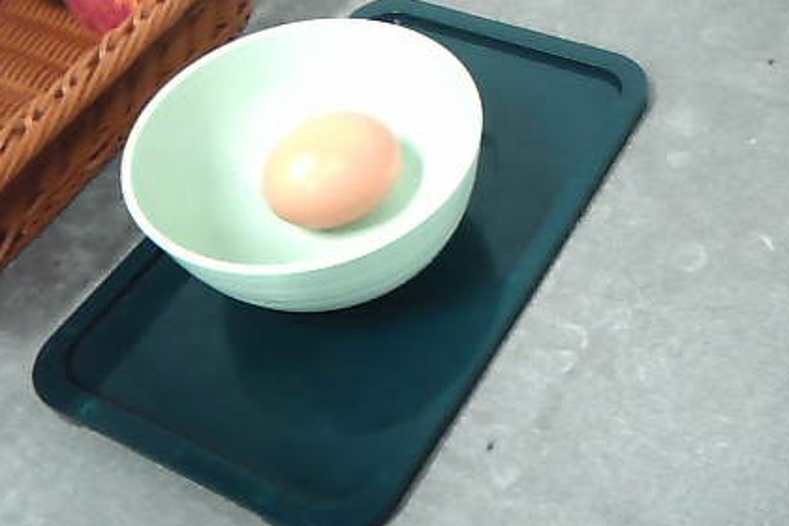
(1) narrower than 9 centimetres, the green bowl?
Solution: No
